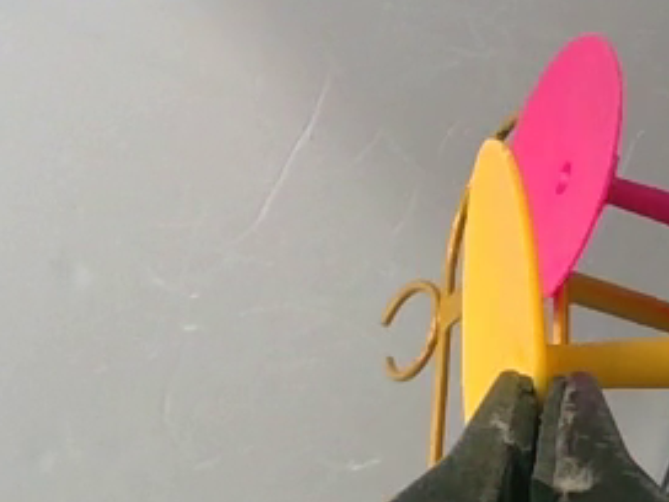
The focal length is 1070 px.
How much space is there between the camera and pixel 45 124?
2.112 feet

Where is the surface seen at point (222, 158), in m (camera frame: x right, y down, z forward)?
(-0.061, -0.054, 0.664)

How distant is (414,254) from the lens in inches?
27.49

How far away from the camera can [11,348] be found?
0.67 metres

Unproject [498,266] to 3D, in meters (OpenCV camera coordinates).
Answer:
(0.027, 0.003, 0.175)

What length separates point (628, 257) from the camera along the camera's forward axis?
728 millimetres

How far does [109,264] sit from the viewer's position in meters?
0.67

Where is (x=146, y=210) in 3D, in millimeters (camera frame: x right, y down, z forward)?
(-103, -23, 663)

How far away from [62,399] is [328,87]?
240 mm

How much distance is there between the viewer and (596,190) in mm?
245

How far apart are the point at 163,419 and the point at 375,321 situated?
0.460 feet

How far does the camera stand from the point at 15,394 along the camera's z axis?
0.67 metres

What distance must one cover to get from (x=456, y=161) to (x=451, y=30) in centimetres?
8.2

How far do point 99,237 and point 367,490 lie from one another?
9.31 inches

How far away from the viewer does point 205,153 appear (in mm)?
662

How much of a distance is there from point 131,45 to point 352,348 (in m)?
0.22

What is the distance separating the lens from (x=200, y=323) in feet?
2.24
